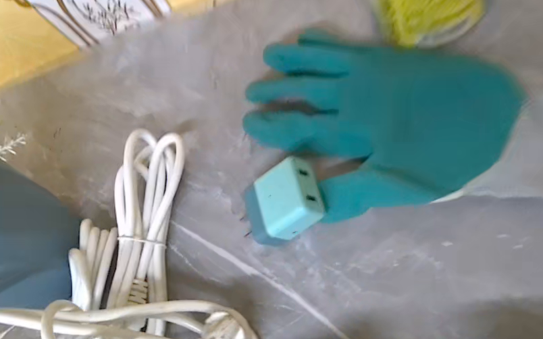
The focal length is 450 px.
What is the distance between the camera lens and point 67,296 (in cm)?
35.2

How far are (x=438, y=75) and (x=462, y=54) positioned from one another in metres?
0.027

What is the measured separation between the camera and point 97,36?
0.478 meters

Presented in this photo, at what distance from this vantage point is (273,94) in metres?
0.350

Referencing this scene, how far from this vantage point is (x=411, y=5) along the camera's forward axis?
0.958 ft

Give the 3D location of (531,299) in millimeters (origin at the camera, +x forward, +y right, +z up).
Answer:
(258, 137, -67)

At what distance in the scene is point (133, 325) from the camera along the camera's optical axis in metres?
0.305

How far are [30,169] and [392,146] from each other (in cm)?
35.3

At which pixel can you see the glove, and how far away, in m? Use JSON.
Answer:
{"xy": [414, 119], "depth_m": 0.302}

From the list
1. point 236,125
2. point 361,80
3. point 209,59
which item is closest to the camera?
point 361,80

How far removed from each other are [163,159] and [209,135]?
0.041 metres

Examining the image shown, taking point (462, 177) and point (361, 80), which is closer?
point (462, 177)

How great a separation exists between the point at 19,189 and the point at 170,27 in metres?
0.200

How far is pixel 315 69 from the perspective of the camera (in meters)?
0.343

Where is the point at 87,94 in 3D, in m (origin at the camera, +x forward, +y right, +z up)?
(0.448, -0.184, 0.069)

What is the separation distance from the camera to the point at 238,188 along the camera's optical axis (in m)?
0.347

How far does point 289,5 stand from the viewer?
1.281 ft
